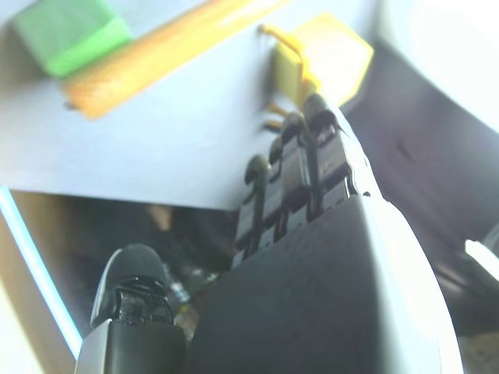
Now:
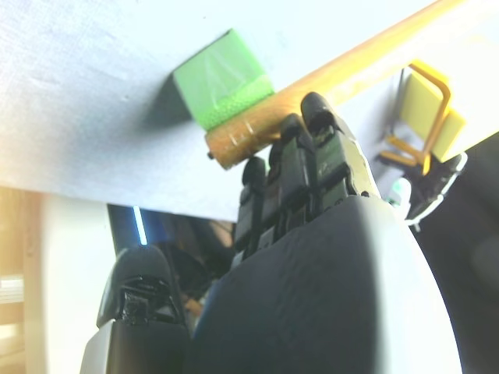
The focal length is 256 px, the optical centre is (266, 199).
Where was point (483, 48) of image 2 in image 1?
[330, 23]
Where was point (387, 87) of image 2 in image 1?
[257, 55]
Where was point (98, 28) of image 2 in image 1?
out of view
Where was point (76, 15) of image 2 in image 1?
out of view
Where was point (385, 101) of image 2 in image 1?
[258, 69]
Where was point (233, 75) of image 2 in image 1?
[84, 19]
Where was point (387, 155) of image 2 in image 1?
[274, 123]
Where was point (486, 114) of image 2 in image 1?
[334, 79]
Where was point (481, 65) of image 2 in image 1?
[329, 37]
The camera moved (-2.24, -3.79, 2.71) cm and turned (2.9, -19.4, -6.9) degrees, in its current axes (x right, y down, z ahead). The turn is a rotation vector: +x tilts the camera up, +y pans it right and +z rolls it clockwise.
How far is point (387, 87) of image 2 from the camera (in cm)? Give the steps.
Match in image 1: (257, 55)
Lens distortion: small
With the camera's turn undone = (257, 55) rotated by (-2.9, 19.4, 6.9) degrees = (363, 69)
Disparity in x = 363 − 387 = -24 px
Pixels from centre = 363 − 266 = 97 px
Depth = (focal length × move right − pixels from centre × move ahead) / disparity = (256 × (-2.24) − 97 × 2.71) / (-24) = (-573.44 − 262.87) / (-24) = -836.31 / (-24) = 34.8 cm
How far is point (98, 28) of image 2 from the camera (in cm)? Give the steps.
Match in image 1: out of view, so can't triangulate
Depth ≈ 17.1 cm
